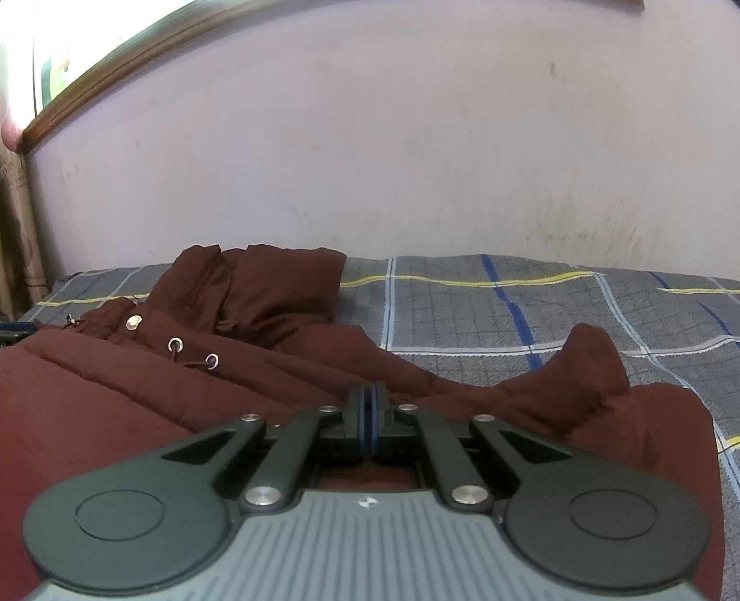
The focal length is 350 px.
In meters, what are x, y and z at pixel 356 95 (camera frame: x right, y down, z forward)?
(-0.015, -0.232, 0.350)

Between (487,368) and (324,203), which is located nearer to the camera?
(487,368)

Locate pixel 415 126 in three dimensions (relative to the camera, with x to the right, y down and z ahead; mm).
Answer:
(51, -194, 356)

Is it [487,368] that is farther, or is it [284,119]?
[284,119]

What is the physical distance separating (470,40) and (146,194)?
1.649ft

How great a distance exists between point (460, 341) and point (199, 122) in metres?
0.426

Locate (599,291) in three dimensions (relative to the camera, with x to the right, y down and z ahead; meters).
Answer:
(0.213, -0.011, 0.277)

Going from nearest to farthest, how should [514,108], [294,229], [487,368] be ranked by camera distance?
[487,368] < [514,108] < [294,229]

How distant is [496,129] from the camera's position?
0.339 m

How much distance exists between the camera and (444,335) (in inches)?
10.22

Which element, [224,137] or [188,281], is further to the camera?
[224,137]

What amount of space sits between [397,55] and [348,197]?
0.182 m

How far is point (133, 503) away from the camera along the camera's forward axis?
4.5 cm

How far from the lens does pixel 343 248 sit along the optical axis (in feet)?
1.453

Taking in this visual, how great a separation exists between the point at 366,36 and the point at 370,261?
26.6cm

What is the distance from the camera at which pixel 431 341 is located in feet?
0.841

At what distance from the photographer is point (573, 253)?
1.255 feet

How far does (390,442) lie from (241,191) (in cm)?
42.8

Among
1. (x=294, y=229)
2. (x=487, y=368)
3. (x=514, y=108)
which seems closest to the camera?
(x=487, y=368)

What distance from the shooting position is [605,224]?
1.167ft

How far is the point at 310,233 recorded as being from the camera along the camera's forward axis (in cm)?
44.2

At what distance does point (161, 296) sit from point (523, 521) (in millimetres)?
279

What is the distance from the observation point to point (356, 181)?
1.311ft
